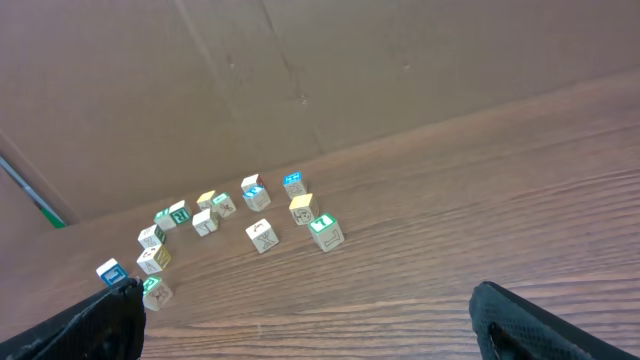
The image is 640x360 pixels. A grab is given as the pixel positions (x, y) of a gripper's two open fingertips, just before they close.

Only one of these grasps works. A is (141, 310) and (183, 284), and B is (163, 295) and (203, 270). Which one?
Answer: A

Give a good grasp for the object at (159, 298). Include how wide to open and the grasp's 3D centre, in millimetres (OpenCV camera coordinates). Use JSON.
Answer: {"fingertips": [[147, 302], [177, 287]], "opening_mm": 45, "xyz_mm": [-206, 156, 430]}

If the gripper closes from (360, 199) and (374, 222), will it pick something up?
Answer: No

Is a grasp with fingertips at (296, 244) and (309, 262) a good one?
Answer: No

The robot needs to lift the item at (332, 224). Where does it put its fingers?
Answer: [[312, 253], [341, 223]]

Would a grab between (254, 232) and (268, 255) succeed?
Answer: Yes

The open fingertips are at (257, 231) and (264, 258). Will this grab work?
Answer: Yes

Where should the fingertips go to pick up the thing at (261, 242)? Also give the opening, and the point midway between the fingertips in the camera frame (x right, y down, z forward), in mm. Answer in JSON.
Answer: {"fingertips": [[248, 251], [281, 230]], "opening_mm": 52, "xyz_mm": [-71, 86, 450]}

